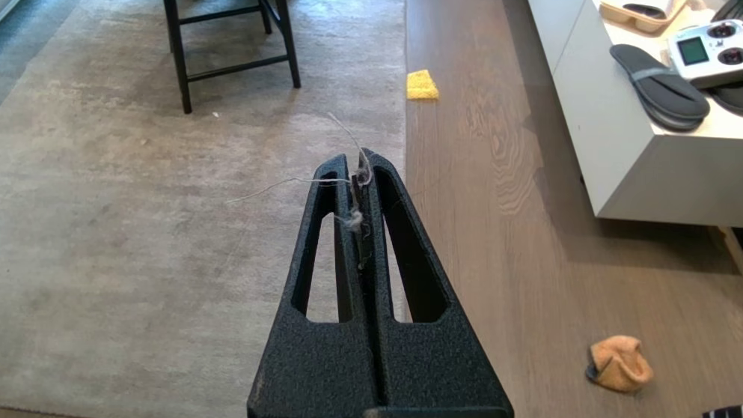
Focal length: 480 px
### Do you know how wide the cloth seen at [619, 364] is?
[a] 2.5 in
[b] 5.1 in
b

